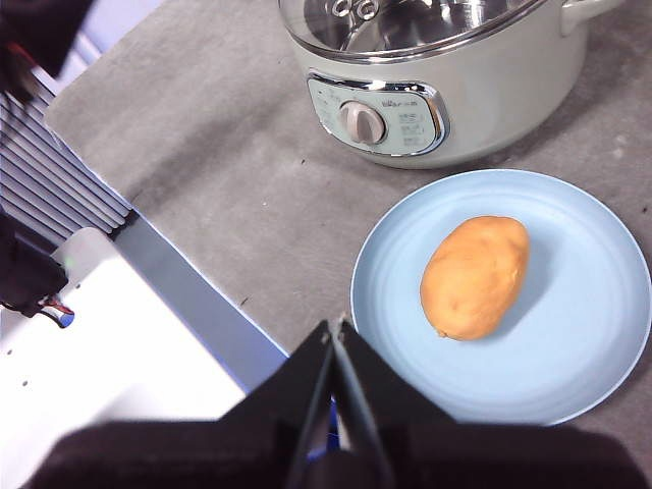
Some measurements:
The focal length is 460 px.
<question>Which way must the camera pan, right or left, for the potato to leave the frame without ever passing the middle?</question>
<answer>Left.</answer>
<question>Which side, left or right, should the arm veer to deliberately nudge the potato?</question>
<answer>Right.</answer>
